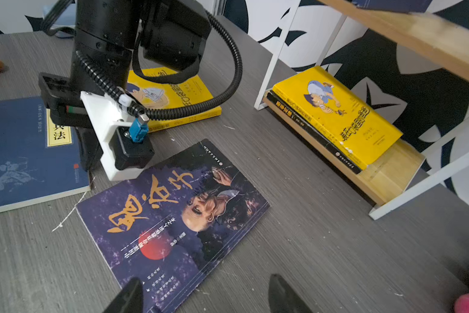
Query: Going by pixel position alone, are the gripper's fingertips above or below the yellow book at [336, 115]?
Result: Below
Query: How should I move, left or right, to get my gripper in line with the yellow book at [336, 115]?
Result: Right
